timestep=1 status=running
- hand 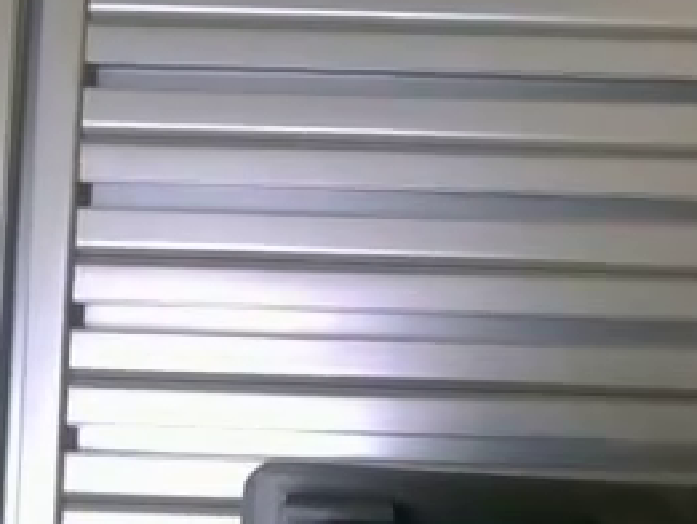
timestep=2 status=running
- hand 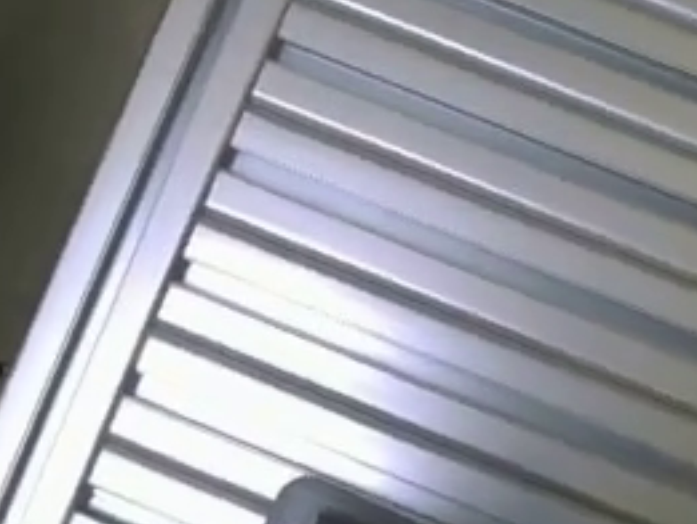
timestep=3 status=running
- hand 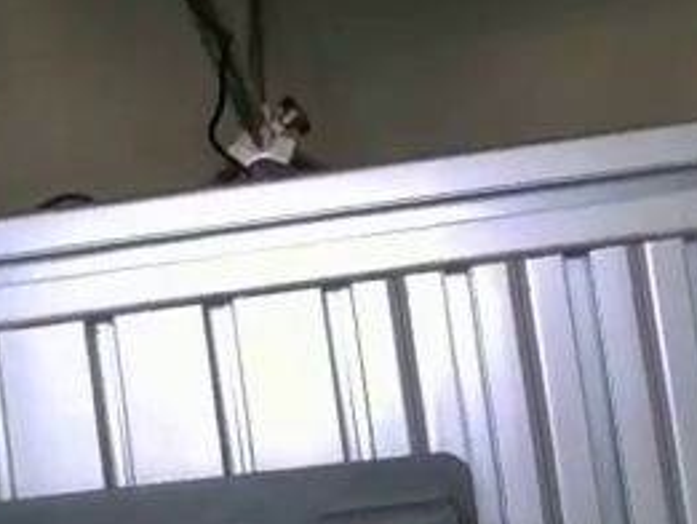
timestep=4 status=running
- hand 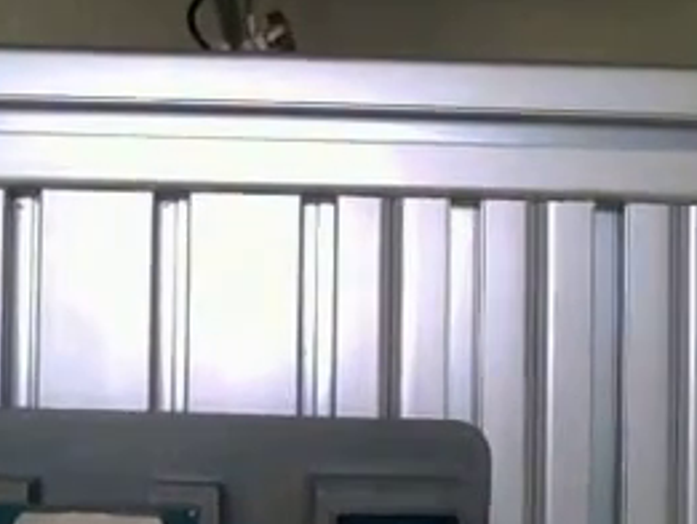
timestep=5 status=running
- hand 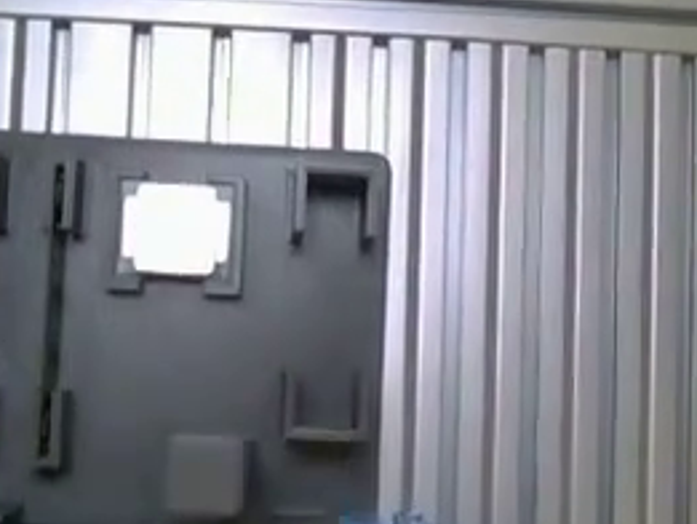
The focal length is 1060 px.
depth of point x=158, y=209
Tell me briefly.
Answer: I'd estimate 0.497 m.
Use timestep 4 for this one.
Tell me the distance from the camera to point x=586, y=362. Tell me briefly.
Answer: It's roughly 0.285 m from the lens.
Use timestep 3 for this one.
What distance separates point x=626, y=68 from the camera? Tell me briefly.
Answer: About 1.218 m.
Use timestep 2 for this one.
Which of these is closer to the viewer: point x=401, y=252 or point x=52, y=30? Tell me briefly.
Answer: Closer: point x=401, y=252
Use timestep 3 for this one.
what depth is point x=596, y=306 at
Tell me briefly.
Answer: 0.347 m, roughly.
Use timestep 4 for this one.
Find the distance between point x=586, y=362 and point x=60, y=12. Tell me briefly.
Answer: I get 0.958 m.
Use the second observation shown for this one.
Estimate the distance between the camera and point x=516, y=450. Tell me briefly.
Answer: Estimated at 0.331 m.
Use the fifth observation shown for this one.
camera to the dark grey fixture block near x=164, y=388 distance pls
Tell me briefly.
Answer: About 0.497 m from the camera.
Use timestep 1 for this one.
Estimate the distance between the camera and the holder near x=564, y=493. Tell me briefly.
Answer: 0.326 m, roughly.
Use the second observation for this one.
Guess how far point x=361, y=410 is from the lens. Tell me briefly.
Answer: It's about 0.336 m away.
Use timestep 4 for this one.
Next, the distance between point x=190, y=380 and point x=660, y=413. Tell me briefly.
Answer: It's about 0.128 m.
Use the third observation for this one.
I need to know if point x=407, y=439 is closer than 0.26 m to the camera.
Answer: no
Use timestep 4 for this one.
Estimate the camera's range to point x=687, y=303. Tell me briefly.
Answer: Somewhere near 0.290 m.
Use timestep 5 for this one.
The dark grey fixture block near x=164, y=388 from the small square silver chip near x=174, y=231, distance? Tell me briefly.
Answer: I'd say 0.075 m.
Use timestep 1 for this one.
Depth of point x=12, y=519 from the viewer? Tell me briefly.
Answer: Its depth is about 0.336 m.
